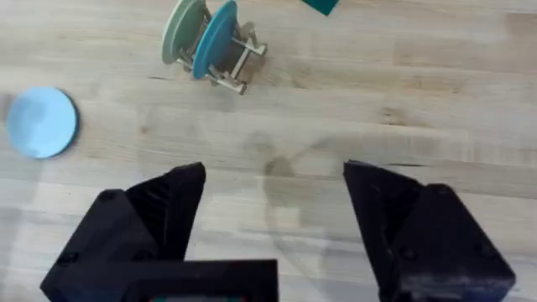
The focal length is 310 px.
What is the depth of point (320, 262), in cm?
45.7
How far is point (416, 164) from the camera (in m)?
0.456
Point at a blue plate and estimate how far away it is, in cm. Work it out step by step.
Position in the image: (42, 114)
Endpoints: (41, 87), (41, 158)
Span in the image = 158 - 87 = 71 px
True span ≈ 11.4 cm
Distance = focal length · true span / span in the image = 310 · 11.4 / 71 = 49.8 cm
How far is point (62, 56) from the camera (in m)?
0.500
